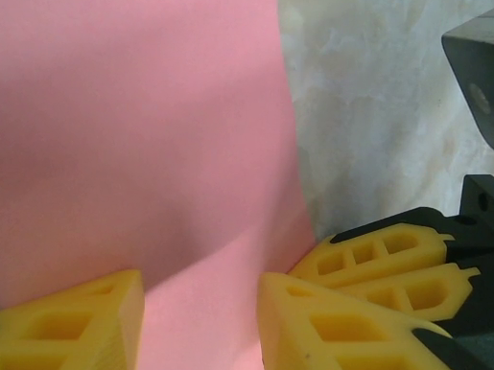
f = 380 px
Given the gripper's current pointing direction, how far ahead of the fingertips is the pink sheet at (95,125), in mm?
8 millimetres.

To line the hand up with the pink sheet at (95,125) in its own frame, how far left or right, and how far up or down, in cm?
2 centimetres to the left; 4 centimetres up.

